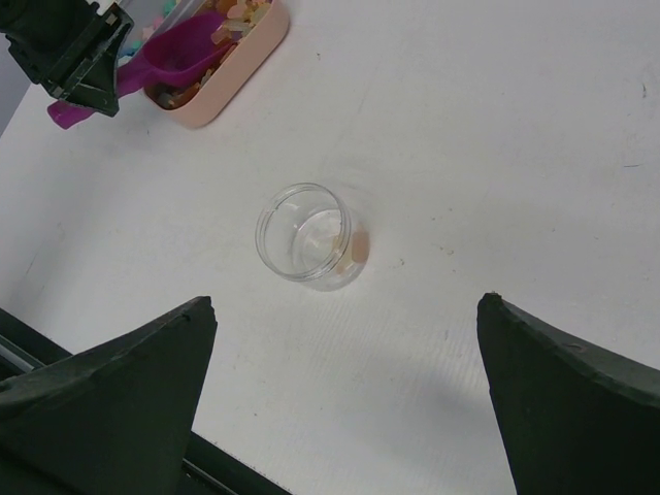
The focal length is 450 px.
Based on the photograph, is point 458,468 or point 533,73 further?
point 533,73

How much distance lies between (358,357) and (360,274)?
0.073 meters

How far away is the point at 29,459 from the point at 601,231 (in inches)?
14.67

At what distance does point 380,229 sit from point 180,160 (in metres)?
0.269

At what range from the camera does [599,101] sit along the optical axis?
14.38 inches

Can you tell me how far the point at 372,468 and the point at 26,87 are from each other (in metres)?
0.792

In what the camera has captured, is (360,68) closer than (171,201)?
Yes

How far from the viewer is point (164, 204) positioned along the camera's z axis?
1.712 feet

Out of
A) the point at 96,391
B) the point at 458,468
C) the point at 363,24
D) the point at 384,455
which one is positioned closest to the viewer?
the point at 96,391

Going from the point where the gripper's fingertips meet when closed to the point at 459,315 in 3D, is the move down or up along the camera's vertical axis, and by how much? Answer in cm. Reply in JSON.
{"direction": "down", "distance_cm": 3.6}

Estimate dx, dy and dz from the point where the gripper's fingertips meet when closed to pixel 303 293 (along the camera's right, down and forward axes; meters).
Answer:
(-0.029, 0.024, 0.269)

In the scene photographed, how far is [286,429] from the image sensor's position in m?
0.383

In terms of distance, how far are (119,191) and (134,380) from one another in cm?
52.2

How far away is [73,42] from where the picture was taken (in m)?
0.389

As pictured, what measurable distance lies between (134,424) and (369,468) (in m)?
0.296

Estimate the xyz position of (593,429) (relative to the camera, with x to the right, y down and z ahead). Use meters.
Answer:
(0.047, 0.032, 0.076)

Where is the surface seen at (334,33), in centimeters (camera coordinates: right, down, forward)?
(0.6, -24.2, 50.3)

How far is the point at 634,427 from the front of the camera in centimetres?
6.5

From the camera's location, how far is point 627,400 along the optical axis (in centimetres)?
6.6

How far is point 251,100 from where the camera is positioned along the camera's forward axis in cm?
52.0

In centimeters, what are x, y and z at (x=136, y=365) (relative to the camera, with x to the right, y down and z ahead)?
(-4.1, 2.5, 9.5)

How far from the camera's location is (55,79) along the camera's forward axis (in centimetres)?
39.9

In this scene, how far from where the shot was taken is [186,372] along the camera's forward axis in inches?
4.83

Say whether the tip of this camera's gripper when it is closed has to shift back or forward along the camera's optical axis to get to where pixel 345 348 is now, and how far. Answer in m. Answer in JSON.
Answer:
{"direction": "forward", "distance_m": 0.236}

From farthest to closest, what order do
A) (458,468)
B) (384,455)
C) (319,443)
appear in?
1. (319,443)
2. (384,455)
3. (458,468)

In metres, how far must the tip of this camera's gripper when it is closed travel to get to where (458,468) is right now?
0.243

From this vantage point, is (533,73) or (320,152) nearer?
(533,73)
